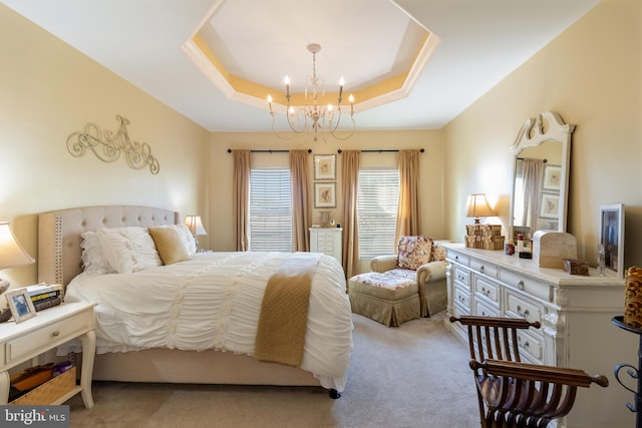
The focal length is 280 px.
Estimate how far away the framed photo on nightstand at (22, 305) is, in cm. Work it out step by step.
Edge pixels: (14, 289), (26, 320)
Real span ≈ 19.5 cm
Apparent span = √((26 - 14)² + (320 - 289)²) = 33 px
Depth = focal length × real span / apparent span = 280 × 19.5 / 33 = 165.5 cm
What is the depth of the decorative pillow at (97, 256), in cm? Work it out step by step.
Edge pixels: (96, 231), (96, 273)
Real span ≈ 35.2 cm
Apparent span = 273 - 231 = 42 px
Depth = focal length × real span / apparent span = 280 × 35.2 / 42 = 234.7 cm
